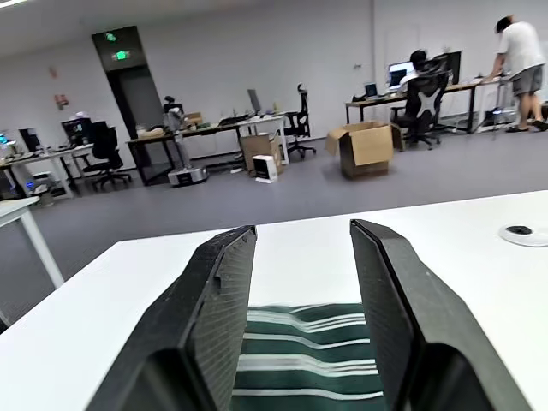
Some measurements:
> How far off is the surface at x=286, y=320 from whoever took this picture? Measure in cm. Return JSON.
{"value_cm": 29.3}
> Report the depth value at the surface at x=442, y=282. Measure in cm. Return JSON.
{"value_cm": 6.1}
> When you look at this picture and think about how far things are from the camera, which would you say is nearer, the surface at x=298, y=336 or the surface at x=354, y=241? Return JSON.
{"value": "surface at x=354, y=241"}
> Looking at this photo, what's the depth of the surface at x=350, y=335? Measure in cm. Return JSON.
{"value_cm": 26.2}
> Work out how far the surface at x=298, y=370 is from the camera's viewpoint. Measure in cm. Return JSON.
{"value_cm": 23.8}
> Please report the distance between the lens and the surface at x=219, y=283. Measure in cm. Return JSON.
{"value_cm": 6.7}
